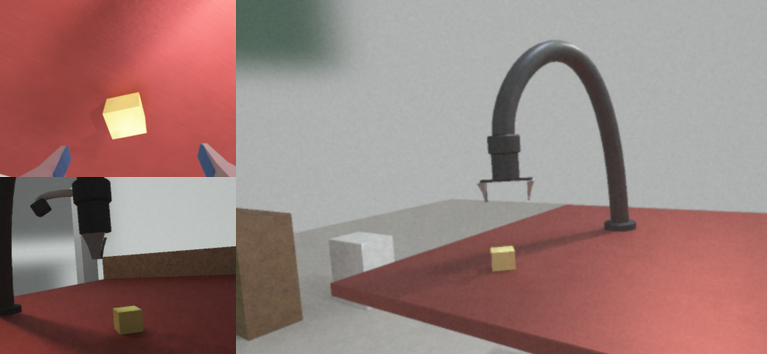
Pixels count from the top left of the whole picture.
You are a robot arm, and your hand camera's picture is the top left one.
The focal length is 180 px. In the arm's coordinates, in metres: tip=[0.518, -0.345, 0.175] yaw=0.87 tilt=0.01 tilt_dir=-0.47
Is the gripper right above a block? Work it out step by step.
Block: pixel (125, 115)
Spot straight below the gripper: (133, 78)
Error right in the image: about -0.013 m
Error up in the image: about -0.036 m
Image right, in the arm's axes = (cos(yaw), sin(yaw)) = (cos(0.87), sin(0.87)) = (0.645, 0.764)
Image up, in the arm's axes = (-sin(yaw), cos(yaw)) = (-0.764, 0.645)
Move = error right * image right + error up * image up = -0.013 * (0.645, 0.764) + (-0.036) * (-0.764, 0.645) = (0.019, -0.033) m
Target = tip + move = (0.518, -0.345) + (0.019, -0.033) = (0.537, -0.378) m
Distance to move = sqrt(0.019^2 + (-0.033)^2) = 0.038 m
Lined up (within 0.02 m)? 0.038 >= 0.02, so no
